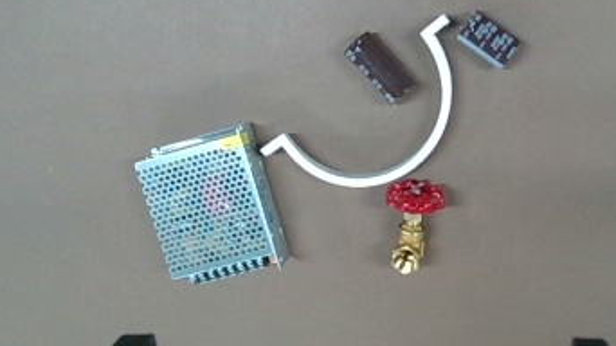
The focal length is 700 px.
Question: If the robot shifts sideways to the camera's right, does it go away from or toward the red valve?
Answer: Toward.

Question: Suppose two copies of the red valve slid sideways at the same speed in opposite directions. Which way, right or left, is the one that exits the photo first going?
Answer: Right.

